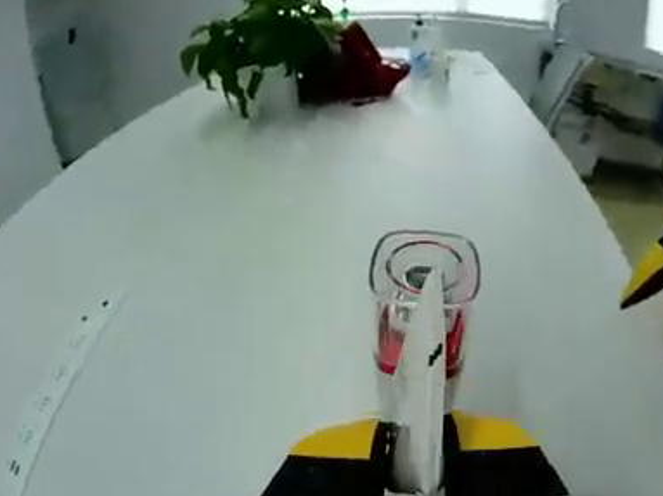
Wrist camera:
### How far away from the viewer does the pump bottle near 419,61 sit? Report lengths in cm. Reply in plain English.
Maybe 99.2 cm.

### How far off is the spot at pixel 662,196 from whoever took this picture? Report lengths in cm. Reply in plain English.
173.3 cm or so.

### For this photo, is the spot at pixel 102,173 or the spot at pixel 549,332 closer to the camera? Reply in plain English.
The spot at pixel 549,332, by the look of it.

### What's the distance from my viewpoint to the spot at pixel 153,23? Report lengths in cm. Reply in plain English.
The depth is 205.9 cm.

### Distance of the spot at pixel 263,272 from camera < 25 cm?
No.

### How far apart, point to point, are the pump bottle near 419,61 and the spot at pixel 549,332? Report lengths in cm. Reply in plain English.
That's roughly 96.8 cm.

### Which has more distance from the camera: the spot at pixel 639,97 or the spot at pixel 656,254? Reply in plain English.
The spot at pixel 639,97 lies farther out.

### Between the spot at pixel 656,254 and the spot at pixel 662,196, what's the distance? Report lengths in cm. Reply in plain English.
It's about 259.7 cm.

